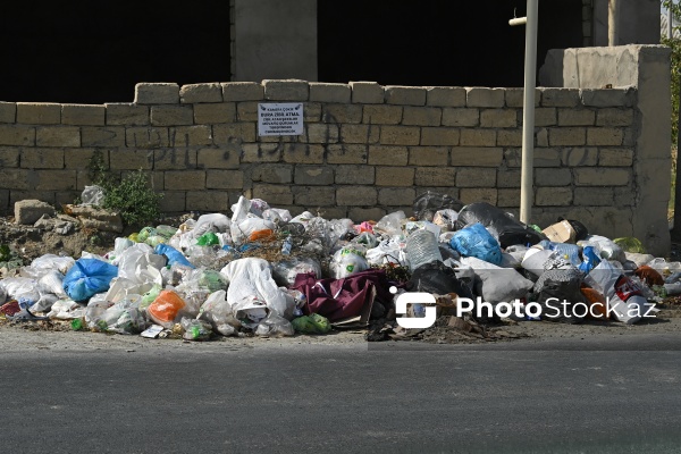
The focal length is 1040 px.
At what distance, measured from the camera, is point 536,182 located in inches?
484

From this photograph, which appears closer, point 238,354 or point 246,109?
point 238,354

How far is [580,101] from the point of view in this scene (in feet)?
40.3

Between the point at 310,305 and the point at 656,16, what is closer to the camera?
the point at 310,305

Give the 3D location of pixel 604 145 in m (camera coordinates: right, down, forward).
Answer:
(3.14, -0.97, 12.39)

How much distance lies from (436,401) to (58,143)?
645 cm

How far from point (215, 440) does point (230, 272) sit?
3896 millimetres

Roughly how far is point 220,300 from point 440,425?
11.3 feet

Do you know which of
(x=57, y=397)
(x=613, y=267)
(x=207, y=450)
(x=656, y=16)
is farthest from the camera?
(x=656, y=16)

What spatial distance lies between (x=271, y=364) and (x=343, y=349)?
0.92 m

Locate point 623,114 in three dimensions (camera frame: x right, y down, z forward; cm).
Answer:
(336, -134, 1237)

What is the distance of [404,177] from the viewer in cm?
1205

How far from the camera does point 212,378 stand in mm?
7059

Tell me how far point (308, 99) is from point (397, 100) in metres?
1.03

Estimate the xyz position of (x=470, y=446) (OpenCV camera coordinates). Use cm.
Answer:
(70, 118, 561)

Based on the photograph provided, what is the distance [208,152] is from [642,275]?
490 centimetres

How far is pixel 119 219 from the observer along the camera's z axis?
11.2 m

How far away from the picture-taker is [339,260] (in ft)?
32.4

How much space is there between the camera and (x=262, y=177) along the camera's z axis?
1179cm

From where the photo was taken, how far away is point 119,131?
1153 cm

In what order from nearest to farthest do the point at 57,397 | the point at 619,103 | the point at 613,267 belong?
the point at 57,397 → the point at 613,267 → the point at 619,103

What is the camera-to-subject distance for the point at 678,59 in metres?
17.7
